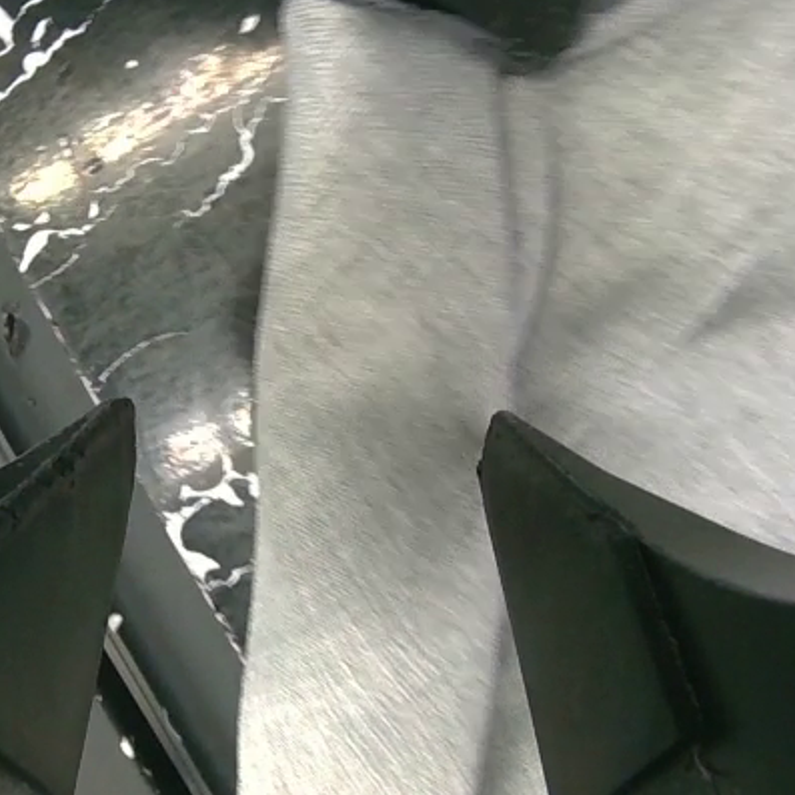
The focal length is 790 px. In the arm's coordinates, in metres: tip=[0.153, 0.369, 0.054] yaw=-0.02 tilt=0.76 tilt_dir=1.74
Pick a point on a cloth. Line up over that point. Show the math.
Cloth: pixel (663, 247)
Where the gripper would land: (317, 405)
Error right in the image ≈ 0.072 m
Error up in the image ≈ 0.033 m
Image right, in the arm's axes = (cos(yaw), sin(yaw)) = (cos(-0.02), sin(-0.02)) = (1.000, -0.020)
Image up, in the arm's axes = (-sin(yaw), cos(yaw)) = (0.020, 1.000)
Move = error right × image right + error up × image up = 0.072 × (1.000, -0.020) + 0.033 × (0.020, 1.000) = (0.073, 0.032) m
New position = tip + move = (0.153, 0.369) + (0.073, 0.032) = (0.226, 0.401) m
Length of the move = √(0.073² + 0.032²) = 0.080 m
Lined up to begin with (within 0.02 m)? 0.080 ≥ 0.02, so no
